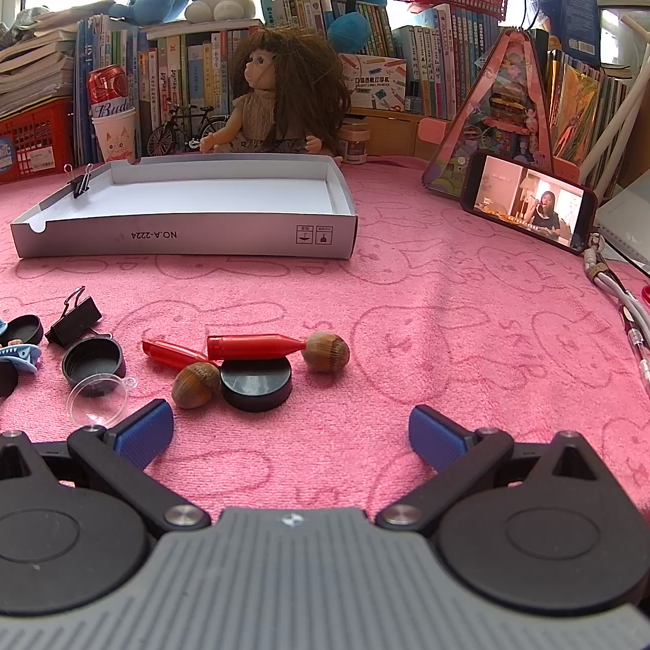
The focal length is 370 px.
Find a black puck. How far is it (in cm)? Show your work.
Location: (252, 384)
Edges: (221, 387), (291, 383)
Size in the image = √((291 − 221)² + (387 − 383)²) = 70 px
Real size ≈ 3.1 cm
Distance from the camera = focal length × real size ÷ size in the image = 370 × 3.1 ÷ 70 = 16.4 cm
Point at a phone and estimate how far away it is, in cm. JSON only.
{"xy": [511, 192], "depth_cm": 36.7}
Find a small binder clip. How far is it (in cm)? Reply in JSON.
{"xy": [74, 321], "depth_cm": 19.1}
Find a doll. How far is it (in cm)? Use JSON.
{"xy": [291, 104], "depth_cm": 45.6}
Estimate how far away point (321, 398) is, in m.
0.17
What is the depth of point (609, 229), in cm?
40.0
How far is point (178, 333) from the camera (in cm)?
20.6
